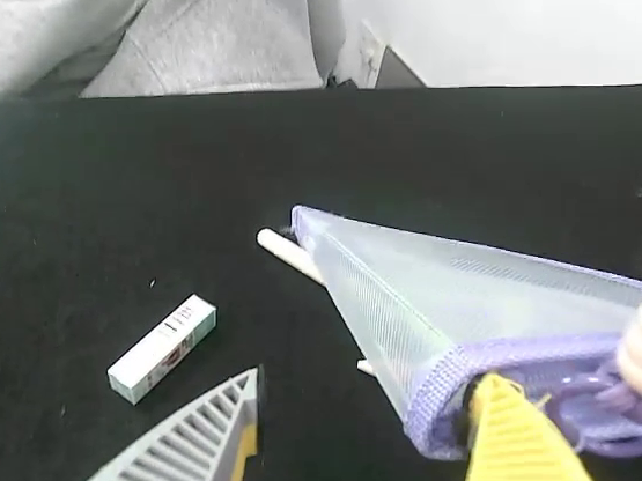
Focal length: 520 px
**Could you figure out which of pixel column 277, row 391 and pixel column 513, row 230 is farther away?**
Probably pixel column 513, row 230.

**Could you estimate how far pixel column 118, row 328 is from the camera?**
Its depth is about 26.4 centimeters.

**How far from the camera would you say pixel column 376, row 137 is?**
Looks like 41.6 centimeters.

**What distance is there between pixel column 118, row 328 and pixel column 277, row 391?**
Around 8.8 centimeters, point to point.

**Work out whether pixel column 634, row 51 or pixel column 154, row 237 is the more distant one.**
That's pixel column 634, row 51.

